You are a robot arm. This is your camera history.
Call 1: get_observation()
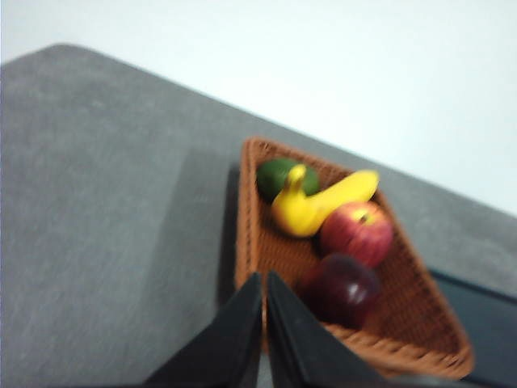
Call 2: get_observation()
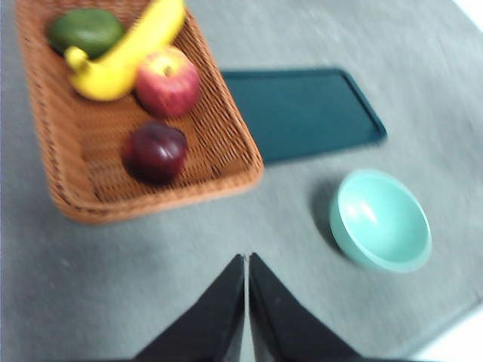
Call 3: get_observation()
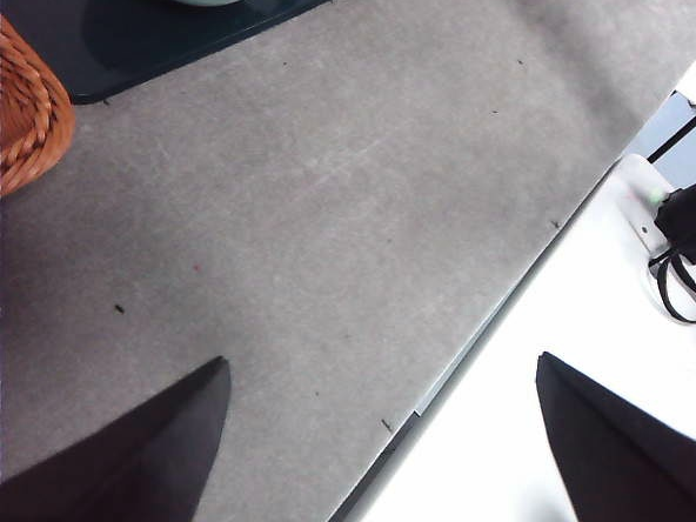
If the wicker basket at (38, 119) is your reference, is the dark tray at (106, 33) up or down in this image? Up
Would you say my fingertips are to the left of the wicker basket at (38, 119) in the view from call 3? No
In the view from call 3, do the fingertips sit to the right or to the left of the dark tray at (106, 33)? Right
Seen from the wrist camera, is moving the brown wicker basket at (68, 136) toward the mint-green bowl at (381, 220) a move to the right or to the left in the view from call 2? Right
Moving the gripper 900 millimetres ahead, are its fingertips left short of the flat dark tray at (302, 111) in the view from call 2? No
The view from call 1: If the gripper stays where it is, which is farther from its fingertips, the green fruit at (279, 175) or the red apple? The green fruit
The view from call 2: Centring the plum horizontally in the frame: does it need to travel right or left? Right
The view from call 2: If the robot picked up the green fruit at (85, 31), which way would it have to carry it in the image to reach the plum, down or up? Down
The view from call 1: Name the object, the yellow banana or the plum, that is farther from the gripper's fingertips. The yellow banana
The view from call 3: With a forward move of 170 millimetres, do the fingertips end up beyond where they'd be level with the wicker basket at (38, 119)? Yes
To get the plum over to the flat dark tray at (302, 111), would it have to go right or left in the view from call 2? Right
